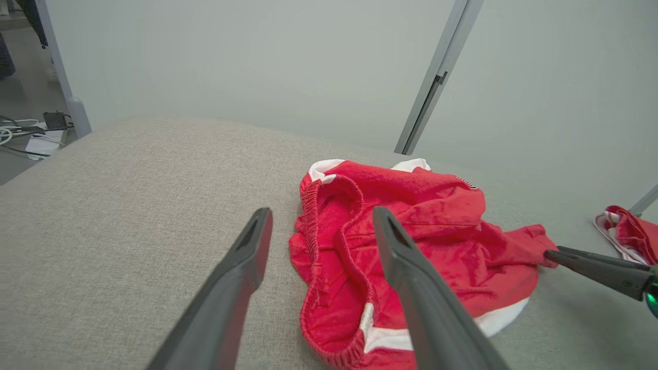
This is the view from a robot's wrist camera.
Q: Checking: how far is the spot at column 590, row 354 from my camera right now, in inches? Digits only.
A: 9.0
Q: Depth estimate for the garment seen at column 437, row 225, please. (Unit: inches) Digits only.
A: 10.4
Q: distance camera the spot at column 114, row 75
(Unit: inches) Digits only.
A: 25.2
